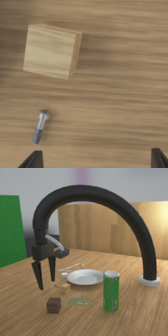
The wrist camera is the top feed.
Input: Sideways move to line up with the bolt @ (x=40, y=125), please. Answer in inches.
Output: Left: 1.7in.
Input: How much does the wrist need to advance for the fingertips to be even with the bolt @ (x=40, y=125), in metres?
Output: Around 0.020m.
